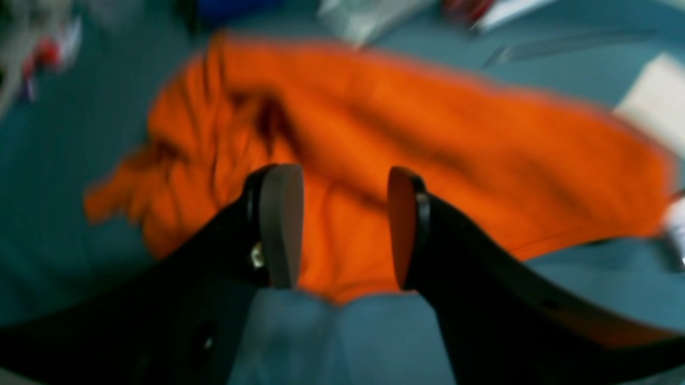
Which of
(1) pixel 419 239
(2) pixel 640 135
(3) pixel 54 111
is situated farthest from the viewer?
(3) pixel 54 111

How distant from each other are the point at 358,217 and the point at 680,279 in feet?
0.756

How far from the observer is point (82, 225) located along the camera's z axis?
32.6cm

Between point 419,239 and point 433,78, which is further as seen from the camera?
point 433,78

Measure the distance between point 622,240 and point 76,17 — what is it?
0.721 m

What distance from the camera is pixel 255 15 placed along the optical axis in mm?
380

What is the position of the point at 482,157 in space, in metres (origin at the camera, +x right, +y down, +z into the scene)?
(0.115, -0.029, 0.241)

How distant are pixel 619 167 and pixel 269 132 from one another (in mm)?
297

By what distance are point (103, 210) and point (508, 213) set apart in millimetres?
406

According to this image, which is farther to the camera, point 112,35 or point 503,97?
point 112,35

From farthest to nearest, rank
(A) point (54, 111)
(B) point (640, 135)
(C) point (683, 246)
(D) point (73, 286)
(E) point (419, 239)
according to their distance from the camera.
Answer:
1. (A) point (54, 111)
2. (D) point (73, 286)
3. (B) point (640, 135)
4. (C) point (683, 246)
5. (E) point (419, 239)

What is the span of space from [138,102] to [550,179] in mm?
461

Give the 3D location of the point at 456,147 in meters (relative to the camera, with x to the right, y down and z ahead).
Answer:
(0.096, -0.038, 0.247)

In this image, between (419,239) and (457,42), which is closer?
(419,239)

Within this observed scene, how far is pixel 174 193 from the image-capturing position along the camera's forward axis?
0.287 m

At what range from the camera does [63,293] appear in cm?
29.7

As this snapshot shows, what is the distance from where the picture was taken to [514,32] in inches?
11.42

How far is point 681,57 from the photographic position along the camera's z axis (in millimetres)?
247

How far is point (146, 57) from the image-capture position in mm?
392

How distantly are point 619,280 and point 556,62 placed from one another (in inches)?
7.66

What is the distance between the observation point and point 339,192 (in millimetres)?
266

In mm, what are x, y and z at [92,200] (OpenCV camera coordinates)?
(-280, 8, 324)

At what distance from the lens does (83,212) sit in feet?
1.082
